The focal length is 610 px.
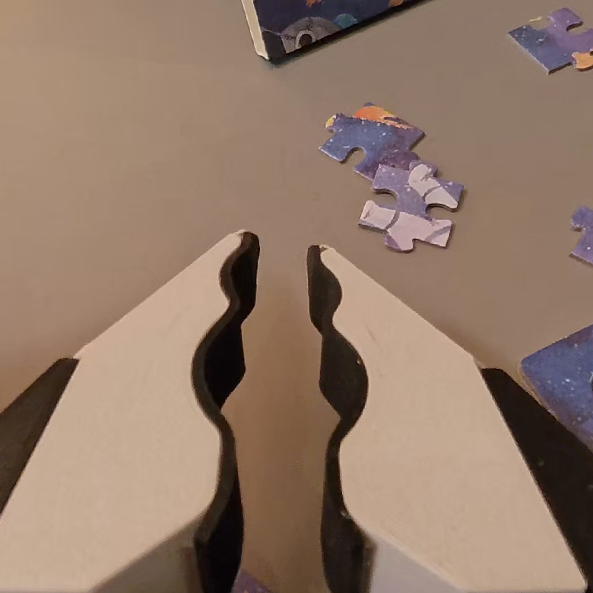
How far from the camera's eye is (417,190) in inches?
8.66

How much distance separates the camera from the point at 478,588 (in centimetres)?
6.4

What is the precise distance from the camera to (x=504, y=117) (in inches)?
9.32

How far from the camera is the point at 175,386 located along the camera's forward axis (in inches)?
3.57

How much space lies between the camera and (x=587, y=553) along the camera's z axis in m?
0.068

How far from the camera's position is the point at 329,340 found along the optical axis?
0.107 meters

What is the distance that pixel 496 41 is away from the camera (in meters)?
0.258

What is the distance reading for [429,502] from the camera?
7.3 cm
